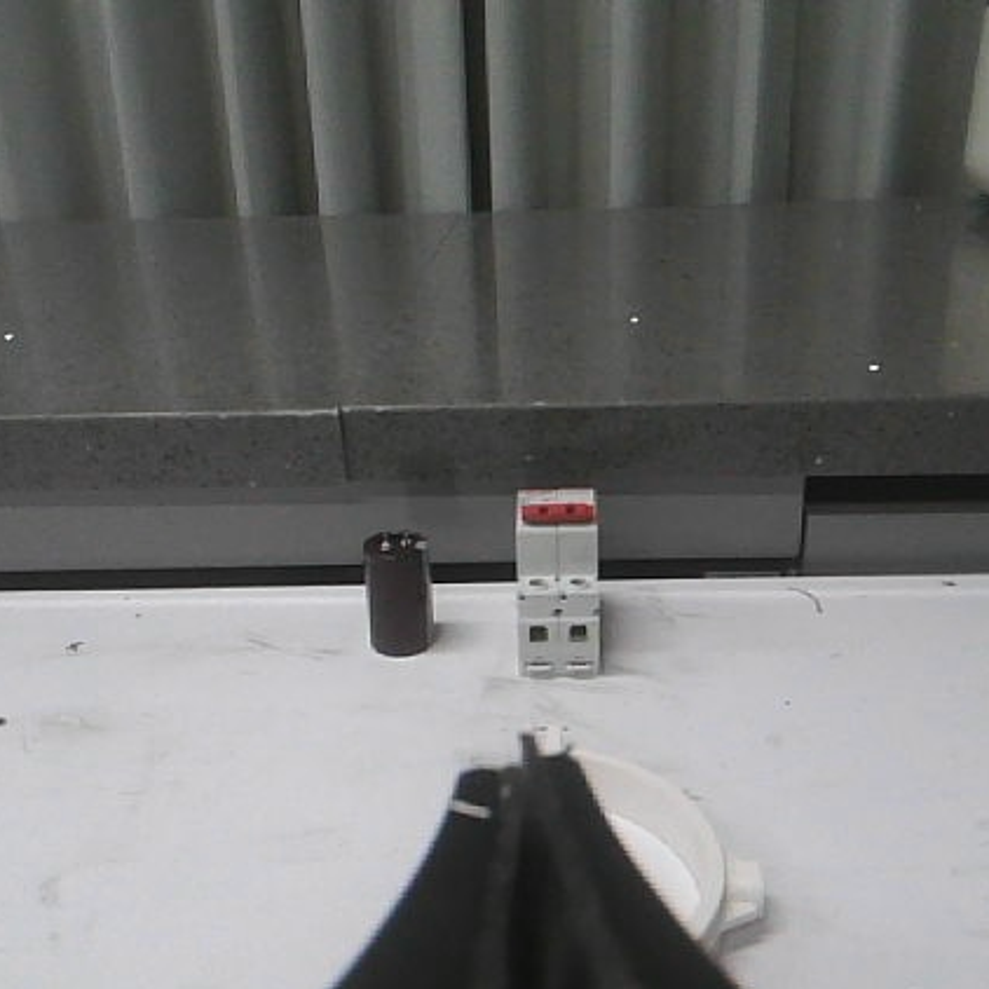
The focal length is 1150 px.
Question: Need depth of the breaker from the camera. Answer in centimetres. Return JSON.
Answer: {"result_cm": 49}

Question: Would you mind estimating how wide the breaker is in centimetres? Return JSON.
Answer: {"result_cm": 3}

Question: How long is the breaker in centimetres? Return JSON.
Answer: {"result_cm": 8}

